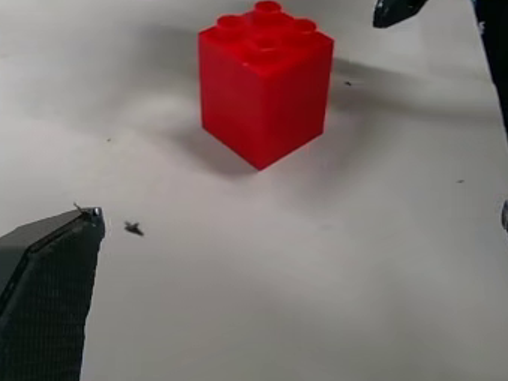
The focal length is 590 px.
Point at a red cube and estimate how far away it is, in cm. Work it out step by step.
Pixel: (264, 59)
Edge pixels: (266, 2), (266, 165)
Apparent span = 165 - 2 = 163 px
Physical span ≈ 5.2 cm
Depth = focal length * physical span / apparent span = 590 * 5.2 / 163 = 18.8 cm
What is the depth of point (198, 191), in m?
0.193
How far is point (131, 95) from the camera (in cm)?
22.7
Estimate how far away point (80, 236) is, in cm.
9.2
